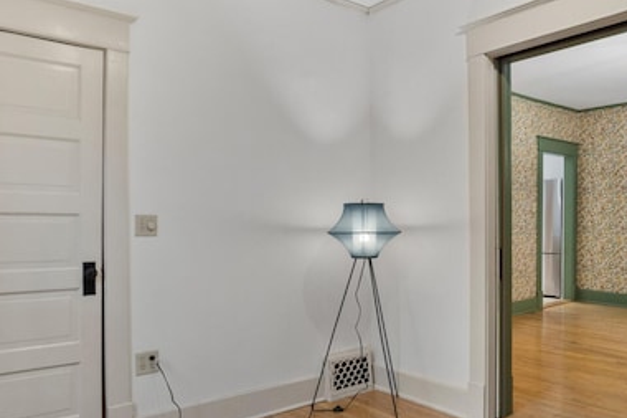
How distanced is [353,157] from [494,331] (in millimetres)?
1466

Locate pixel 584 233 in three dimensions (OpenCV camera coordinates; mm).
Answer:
(3770, 344, 7252)

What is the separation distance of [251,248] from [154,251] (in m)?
0.58

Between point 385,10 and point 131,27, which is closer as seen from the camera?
point 131,27

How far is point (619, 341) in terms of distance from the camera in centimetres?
490

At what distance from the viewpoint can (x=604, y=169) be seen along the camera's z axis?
7029 millimetres

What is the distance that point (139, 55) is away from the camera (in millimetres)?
2901

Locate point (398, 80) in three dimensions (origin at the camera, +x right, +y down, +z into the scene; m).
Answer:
(0.57, -0.86, 3.60)

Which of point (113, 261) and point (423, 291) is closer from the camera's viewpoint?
point (113, 261)

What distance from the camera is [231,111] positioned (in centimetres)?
320

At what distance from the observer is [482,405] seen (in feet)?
9.90

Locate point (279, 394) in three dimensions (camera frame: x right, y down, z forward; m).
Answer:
(-0.20, 1.13, 3.33)

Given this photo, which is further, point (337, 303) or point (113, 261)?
point (337, 303)

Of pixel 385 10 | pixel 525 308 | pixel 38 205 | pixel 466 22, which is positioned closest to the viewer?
pixel 38 205

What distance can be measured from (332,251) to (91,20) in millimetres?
1904

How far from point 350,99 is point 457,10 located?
2.97 feet

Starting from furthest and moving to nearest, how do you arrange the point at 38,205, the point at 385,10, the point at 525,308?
1. the point at 525,308
2. the point at 385,10
3. the point at 38,205

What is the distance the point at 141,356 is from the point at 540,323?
4.53m

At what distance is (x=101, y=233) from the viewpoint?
2.78 m

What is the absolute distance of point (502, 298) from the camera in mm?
3123

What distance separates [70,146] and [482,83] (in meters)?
2.20

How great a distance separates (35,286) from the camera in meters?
2.63

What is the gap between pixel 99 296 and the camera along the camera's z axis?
9.11 feet
